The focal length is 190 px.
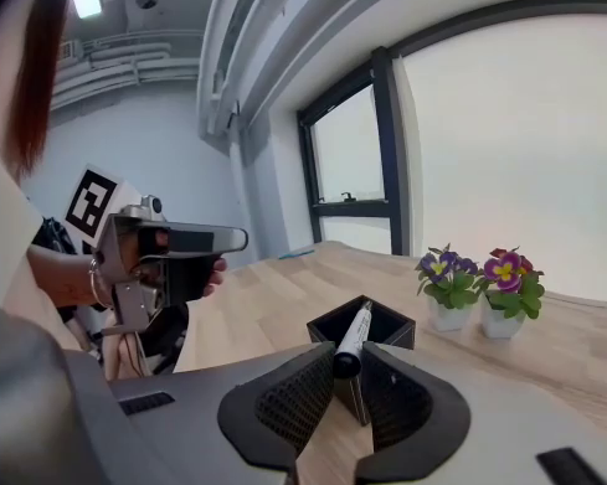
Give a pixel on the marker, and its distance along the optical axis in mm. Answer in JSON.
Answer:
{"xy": [351, 336], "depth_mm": 109}

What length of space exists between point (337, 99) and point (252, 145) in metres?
1.194

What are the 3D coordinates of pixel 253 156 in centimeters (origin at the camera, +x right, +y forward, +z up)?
(-56.9, 201.1, 93.5)

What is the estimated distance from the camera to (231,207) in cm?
227.8

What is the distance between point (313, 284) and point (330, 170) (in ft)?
3.676

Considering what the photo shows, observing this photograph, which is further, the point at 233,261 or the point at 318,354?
the point at 233,261

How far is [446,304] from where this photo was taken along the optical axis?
201 mm

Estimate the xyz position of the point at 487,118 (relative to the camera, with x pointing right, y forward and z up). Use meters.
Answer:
(0.693, 0.441, 0.525)

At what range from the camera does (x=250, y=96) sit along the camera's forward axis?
5.003 feet

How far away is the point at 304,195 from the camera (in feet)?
5.465

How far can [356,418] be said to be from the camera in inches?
6.39

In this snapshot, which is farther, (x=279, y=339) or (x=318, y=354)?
(x=279, y=339)

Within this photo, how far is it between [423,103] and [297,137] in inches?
43.84

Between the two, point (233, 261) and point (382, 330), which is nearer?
point (382, 330)

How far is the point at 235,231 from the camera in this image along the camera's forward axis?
7.74 inches

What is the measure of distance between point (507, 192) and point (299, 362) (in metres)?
0.905

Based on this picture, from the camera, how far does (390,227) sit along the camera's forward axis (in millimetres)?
937

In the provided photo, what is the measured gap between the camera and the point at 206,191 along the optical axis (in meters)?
2.149
